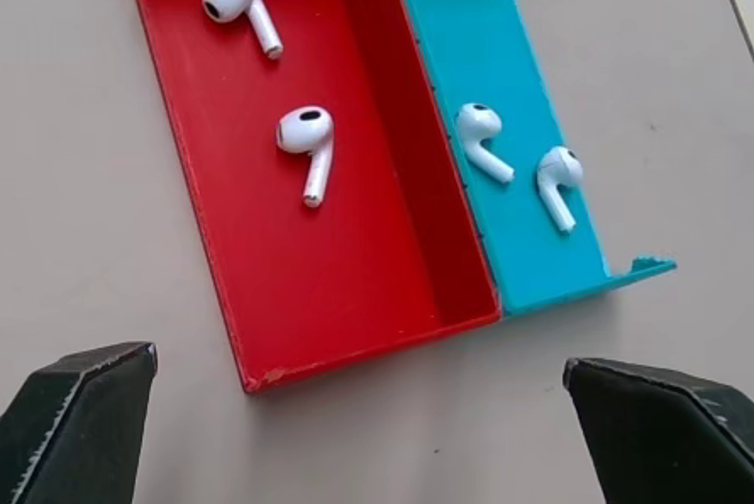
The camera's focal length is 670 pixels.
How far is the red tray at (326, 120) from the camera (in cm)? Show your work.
Real size ≈ 7.9 cm
Endpoints: (183, 161), (429, 91)
Apparent size = √((429 - 183)² + (161 - 91)²) = 256 px
Depth = focal length × real size / apparent size = 670 × 7.9 / 256 = 20.7 cm
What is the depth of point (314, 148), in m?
0.210
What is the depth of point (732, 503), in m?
0.067
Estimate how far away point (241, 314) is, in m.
0.197
